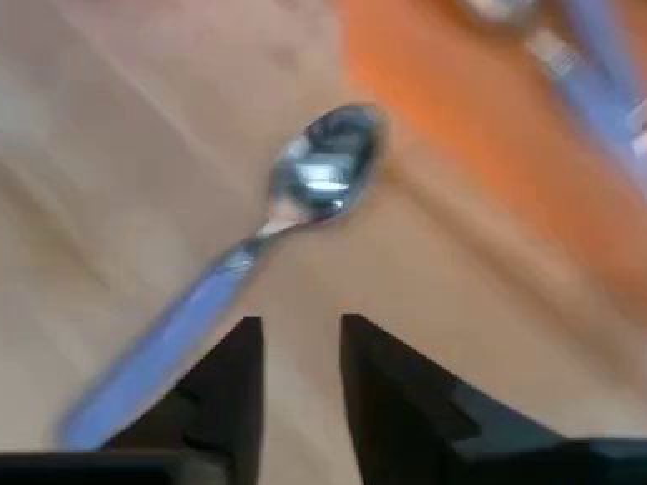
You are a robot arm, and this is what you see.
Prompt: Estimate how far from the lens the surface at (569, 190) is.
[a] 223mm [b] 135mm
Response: a

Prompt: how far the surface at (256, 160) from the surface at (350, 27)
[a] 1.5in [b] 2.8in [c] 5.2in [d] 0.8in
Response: b

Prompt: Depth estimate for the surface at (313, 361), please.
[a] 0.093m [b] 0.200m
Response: b

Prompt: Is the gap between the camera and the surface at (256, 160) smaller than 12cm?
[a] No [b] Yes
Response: a

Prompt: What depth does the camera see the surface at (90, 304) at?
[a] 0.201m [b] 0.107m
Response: a

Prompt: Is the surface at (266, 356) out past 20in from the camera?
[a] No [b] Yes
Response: a

